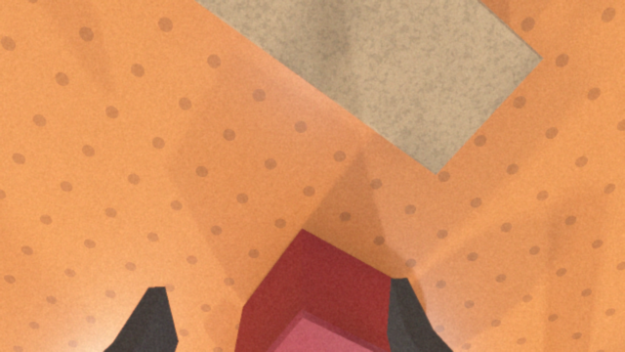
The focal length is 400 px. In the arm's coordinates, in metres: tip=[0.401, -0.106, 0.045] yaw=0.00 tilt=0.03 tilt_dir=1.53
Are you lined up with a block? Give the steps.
Block: at (316, 303)
Going straight down, the gripper lands at: (286, 227)
Offset right in the picture ≈ 0.010 m
Offset up in the picture ≈ -0.003 m
Picture right, in the arm's axes = (cos(yaw), sin(yaw)) = (cos(0.00), sin(0.00)) = (1.000, 0.000)
Picture up, in the arm's axes = (-sin(yaw), cos(yaw)) = (0.000, 1.000)
Move = offset right × picture right + offset up × picture up = 0.010 × (1.000, 0.000) + (-0.003) × (0.000, 1.000) = (0.010, -0.003) m
Target = tip + move = (0.401, -0.106) + (0.010, -0.003) = (0.411, -0.109) m
Length of the move = √(0.010² + (-0.003)²) = 0.010 m
Lined up (within 0.02 m)? 0.010 < 0.02, so yes
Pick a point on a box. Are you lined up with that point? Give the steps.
Box: at (395, 62)
Going straight down, the gripper lands at: (286, 227)
Offset right in the picture ≈ 0.035 m
Offset up in the picture ≈ 0.066 m
Picture right, in the arm's axes = (cos(yaw), sin(yaw)) = (cos(0.00), sin(0.00)) = (1.000, 0.000)
Picture up, in the arm's axes = (-sin(yaw), cos(yaw)) = (0.000, 1.000)
Move = offset right × picture right + offset up × picture up = 0.035 × (1.000, 0.000) + 0.066 × (0.000, 1.000) = (0.035, 0.066) m
Target = tip + move = (0.401, -0.106) + (0.035, 0.066) = (0.436, -0.040) m
Length of the move = √(0.035² + 0.066²) = 0.075 m
Lined up (within 0.02 m)? 0.075 ≥ 0.02, so no
